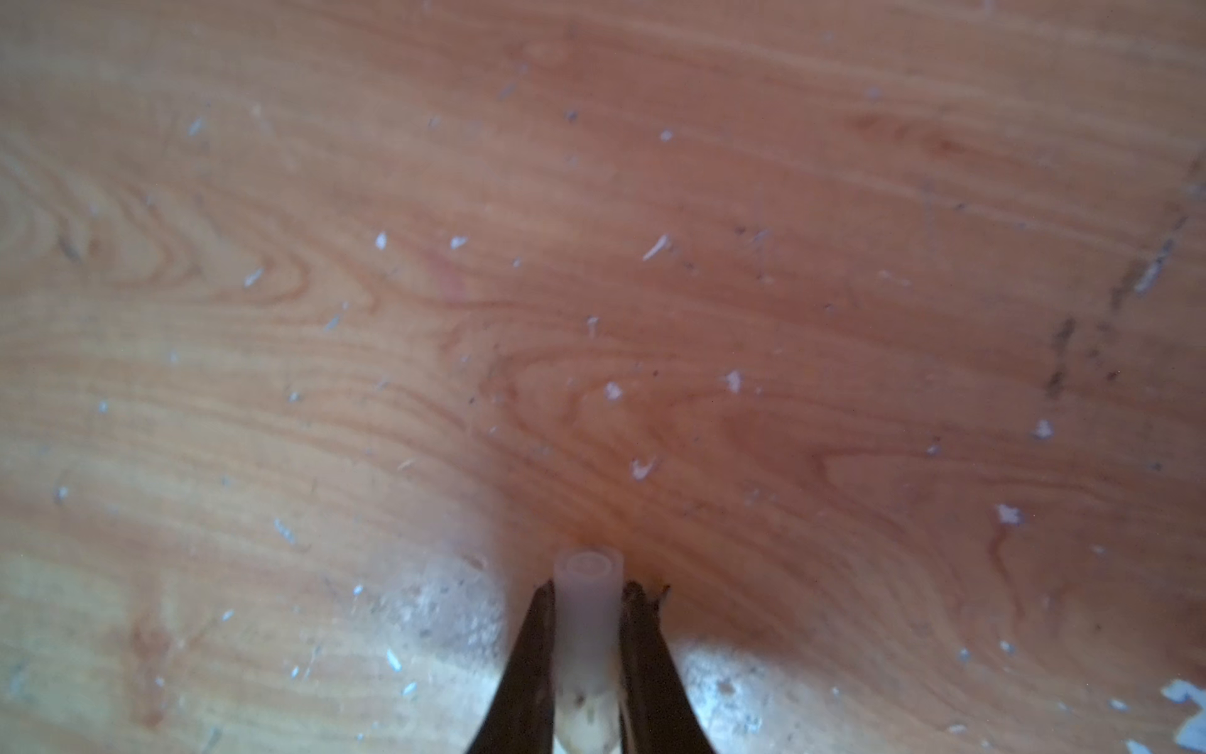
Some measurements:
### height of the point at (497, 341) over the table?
0.0 cm

